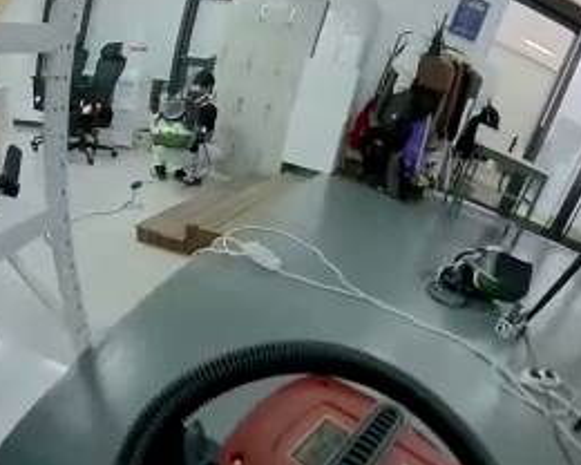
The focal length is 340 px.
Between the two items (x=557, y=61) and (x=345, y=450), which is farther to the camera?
(x=557, y=61)

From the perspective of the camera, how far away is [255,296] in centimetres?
123.0

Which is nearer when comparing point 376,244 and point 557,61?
point 376,244

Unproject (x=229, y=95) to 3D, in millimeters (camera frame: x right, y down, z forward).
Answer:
(-648, -1361, 3575)

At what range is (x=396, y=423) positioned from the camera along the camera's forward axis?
25.5 centimetres

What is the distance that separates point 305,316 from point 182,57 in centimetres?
427.6

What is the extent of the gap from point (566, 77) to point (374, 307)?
3789 mm

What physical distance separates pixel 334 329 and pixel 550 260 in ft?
9.238

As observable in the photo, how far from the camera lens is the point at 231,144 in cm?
368.8

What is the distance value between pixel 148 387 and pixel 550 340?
65.74 inches

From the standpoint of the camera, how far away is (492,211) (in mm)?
3622

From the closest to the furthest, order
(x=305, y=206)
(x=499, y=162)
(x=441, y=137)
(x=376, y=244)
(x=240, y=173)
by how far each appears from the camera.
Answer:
(x=376, y=244) < (x=305, y=206) < (x=499, y=162) < (x=441, y=137) < (x=240, y=173)

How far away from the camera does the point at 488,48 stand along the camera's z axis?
9.810ft

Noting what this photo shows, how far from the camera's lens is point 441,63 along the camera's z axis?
2818 mm

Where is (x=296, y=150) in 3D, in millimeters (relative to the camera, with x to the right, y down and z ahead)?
(36, -796, 3477)

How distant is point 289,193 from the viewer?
2588 mm

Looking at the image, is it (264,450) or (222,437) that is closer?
(264,450)

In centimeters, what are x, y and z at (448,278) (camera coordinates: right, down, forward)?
(78.1, 21.1, 157.2)

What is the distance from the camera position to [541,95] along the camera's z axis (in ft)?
10.244

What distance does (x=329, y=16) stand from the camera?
10.290 ft

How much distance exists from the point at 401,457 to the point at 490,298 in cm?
147.9

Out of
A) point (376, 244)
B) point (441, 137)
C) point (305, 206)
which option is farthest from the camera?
point (441, 137)

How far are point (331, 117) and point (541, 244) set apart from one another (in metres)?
2.634
